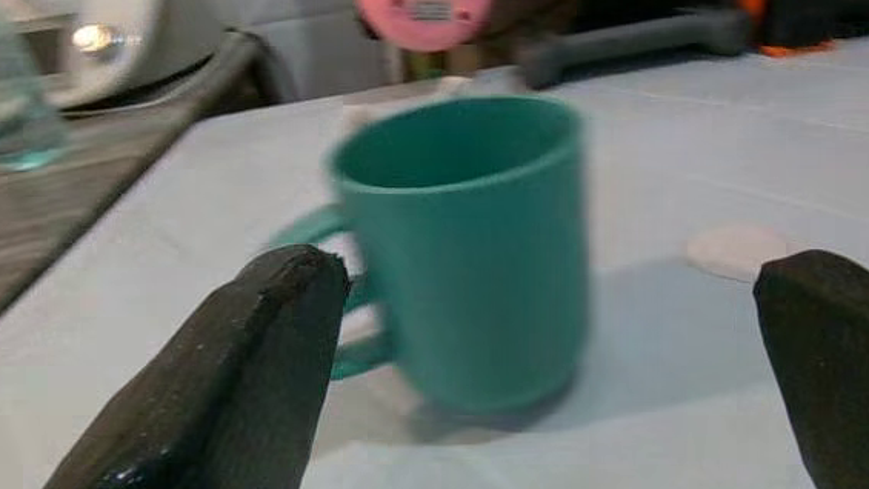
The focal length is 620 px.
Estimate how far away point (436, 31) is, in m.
0.528
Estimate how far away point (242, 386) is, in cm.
6.5
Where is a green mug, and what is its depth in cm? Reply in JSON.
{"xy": [462, 189], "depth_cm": 16.0}
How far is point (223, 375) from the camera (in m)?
0.063
